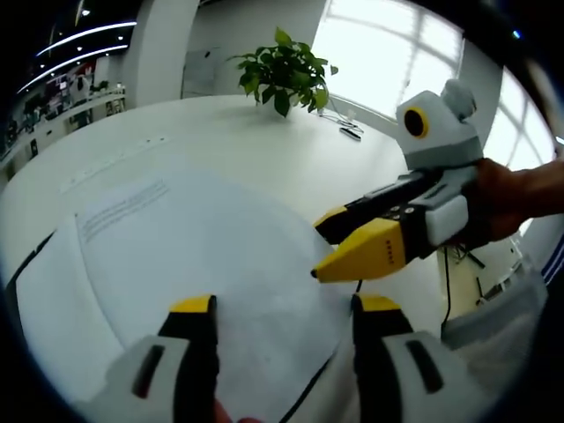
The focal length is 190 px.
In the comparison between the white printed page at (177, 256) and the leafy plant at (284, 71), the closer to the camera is the white printed page.
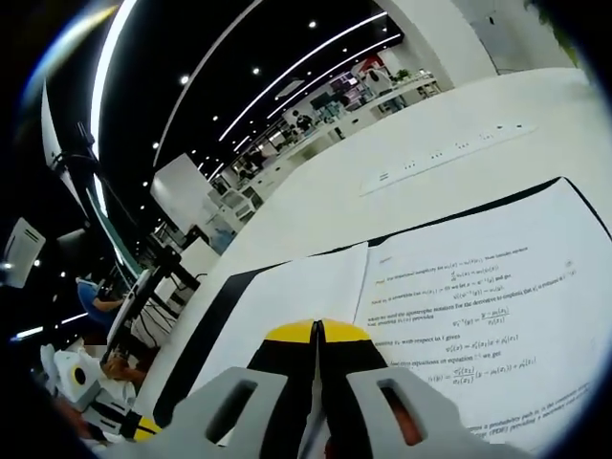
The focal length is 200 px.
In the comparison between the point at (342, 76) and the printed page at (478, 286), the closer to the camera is the printed page at (478, 286).
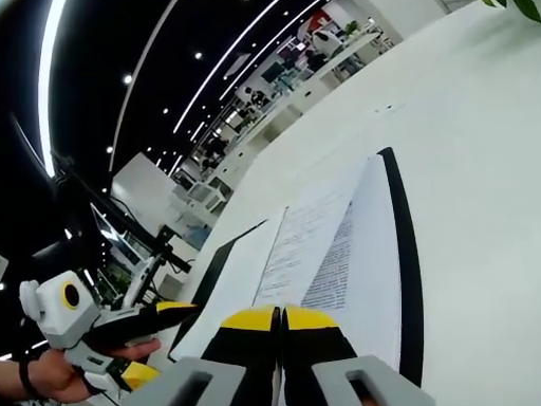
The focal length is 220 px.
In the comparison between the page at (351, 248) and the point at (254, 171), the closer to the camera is the page at (351, 248).
